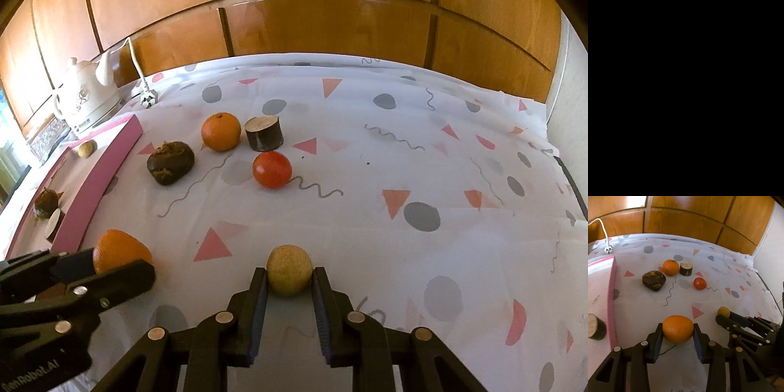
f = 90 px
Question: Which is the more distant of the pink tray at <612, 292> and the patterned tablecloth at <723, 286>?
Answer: the patterned tablecloth

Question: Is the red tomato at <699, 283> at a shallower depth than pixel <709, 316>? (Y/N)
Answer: N

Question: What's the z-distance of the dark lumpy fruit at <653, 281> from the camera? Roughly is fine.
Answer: 0.16 m

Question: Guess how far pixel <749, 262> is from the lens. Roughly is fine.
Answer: 0.49 m

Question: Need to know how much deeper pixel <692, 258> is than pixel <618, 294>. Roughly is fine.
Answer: 0.16 m

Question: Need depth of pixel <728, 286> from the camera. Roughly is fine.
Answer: 0.26 m

